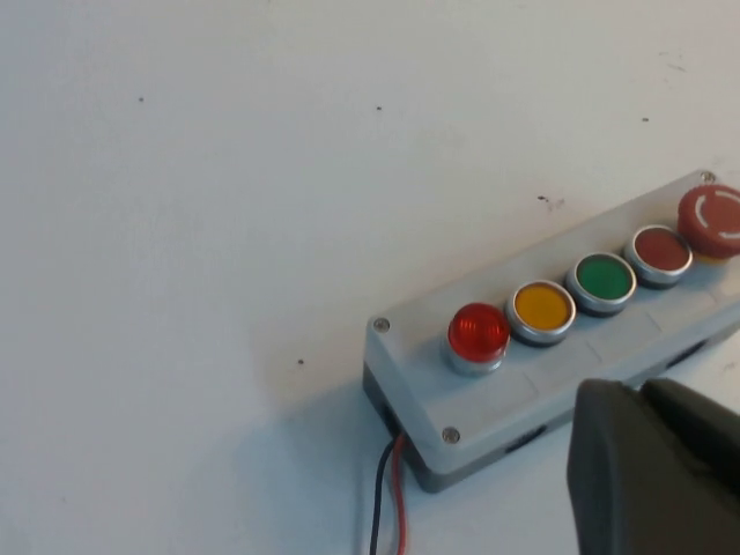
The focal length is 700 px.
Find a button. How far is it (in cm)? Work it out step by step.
Pixel: (540, 309)
Opposite edges: (505, 313), (575, 313)
Apparent span = 575 − 505 = 70 px
Physical span ≈ 2.8 cm
Distance = focal length × physical span / apparent span = 700 × 2.8 / 70 = 28.0 cm
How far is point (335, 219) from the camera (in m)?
0.438
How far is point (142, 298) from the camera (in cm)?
41.0
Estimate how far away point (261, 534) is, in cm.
34.1
